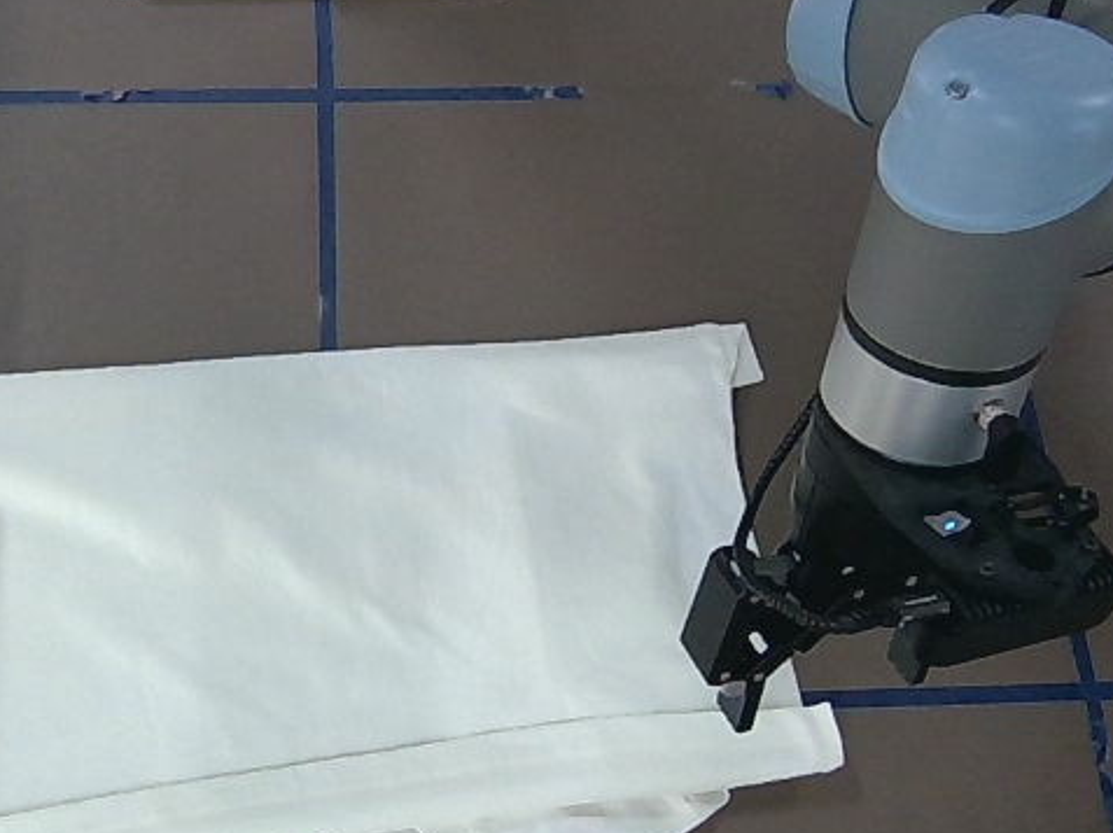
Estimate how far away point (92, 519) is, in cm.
85.5
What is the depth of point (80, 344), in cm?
91.7
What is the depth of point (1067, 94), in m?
0.512
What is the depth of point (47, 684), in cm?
82.5
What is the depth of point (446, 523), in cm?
86.9
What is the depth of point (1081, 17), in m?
0.616
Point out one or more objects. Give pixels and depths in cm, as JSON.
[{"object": "cream long-sleeve shirt", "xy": [136, 656], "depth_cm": 82.9}]
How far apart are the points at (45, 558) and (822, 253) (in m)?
0.489
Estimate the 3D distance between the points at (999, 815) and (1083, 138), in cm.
42.3
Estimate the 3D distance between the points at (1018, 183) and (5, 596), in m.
0.546
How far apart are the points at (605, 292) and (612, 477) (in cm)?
13.0
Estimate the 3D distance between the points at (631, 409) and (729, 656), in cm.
23.7
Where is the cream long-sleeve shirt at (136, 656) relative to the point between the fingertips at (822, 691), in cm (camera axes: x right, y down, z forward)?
-33.5, -0.9, 7.8
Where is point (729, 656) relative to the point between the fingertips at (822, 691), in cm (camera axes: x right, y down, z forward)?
-5.5, -2.3, -6.7
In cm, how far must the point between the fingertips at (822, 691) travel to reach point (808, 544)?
11.9
